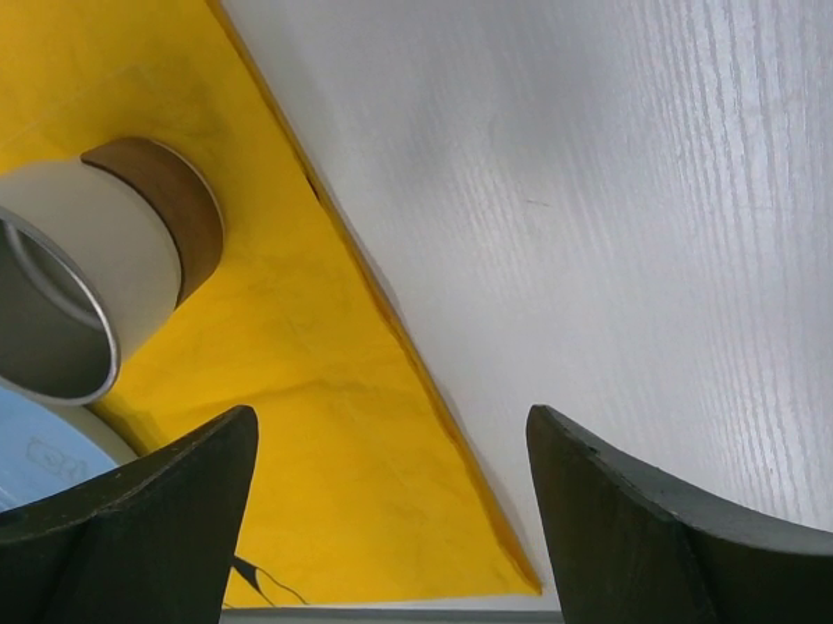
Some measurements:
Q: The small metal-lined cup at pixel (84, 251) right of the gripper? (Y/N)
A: N
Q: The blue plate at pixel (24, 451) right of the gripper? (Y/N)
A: N
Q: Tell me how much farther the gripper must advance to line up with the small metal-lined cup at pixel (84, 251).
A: approximately 45 mm
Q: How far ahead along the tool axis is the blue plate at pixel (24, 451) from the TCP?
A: approximately 97 mm
